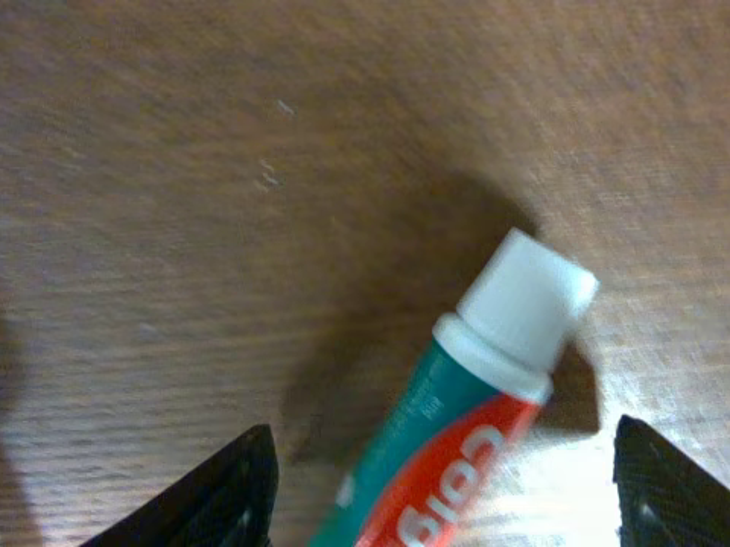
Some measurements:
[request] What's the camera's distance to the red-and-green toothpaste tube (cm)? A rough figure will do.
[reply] 8 centimeters
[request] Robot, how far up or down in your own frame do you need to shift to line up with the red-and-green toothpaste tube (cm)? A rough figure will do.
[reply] up: 2 centimeters
